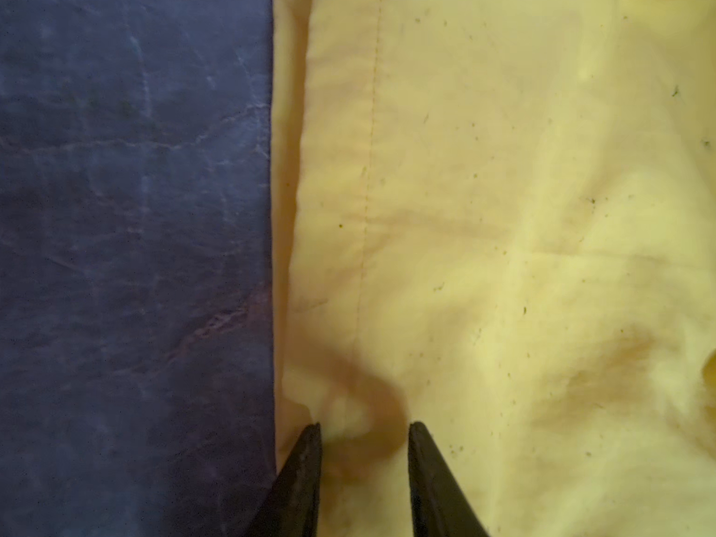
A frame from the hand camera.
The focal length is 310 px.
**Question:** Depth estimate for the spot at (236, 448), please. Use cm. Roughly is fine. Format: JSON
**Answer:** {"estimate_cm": 9}

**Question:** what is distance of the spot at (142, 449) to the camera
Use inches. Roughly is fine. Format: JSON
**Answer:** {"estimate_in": 3}

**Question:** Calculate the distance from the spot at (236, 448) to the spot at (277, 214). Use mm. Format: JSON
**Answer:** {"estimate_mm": 66}

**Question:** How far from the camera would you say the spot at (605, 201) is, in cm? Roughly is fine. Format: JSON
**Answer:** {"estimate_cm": 12}

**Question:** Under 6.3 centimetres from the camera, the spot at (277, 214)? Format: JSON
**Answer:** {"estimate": false}

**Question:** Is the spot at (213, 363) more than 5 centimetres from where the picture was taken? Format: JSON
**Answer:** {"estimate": true}

